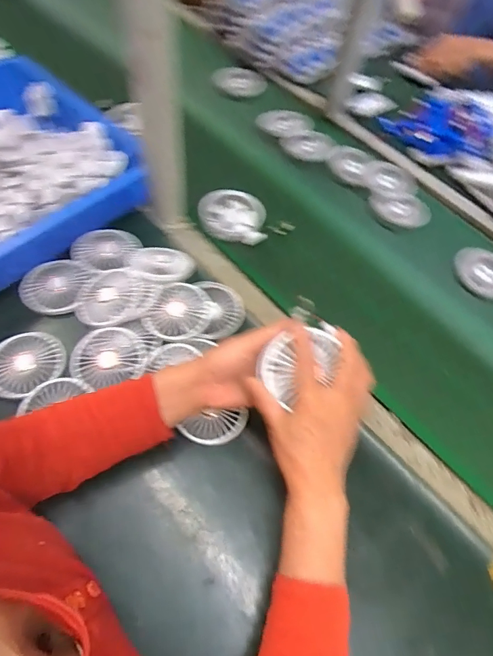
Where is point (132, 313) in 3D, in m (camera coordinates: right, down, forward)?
(-0.150, -0.019, 0.556)

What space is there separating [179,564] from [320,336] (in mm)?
284

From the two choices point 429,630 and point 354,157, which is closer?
point 429,630

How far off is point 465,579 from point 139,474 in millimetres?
376

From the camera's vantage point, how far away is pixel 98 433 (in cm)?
43.6

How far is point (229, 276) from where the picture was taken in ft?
2.108

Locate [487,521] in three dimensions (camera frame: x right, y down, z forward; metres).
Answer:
(0.278, 0.223, 0.489)

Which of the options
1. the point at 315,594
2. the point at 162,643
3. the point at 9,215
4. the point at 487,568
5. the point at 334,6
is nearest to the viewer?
the point at 315,594

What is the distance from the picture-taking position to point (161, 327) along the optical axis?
0.564m

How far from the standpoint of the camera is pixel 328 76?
3.032 feet

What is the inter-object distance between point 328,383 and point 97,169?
475mm

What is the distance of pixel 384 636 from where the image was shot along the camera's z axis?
432 mm

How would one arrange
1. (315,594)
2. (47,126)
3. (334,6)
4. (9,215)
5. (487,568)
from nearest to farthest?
1. (315,594)
2. (487,568)
3. (9,215)
4. (47,126)
5. (334,6)

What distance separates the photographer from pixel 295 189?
82.3 centimetres

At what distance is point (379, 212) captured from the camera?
746 mm

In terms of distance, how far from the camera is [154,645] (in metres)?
0.413

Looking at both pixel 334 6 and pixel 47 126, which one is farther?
pixel 334 6

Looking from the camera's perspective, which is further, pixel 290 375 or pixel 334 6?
pixel 334 6

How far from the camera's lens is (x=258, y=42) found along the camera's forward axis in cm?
92.5

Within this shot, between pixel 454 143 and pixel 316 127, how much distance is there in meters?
0.263

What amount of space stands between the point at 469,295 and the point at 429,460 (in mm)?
296

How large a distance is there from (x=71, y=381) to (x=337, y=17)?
42.00 inches

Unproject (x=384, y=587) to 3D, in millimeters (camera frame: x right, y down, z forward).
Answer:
(146, 275, 449)
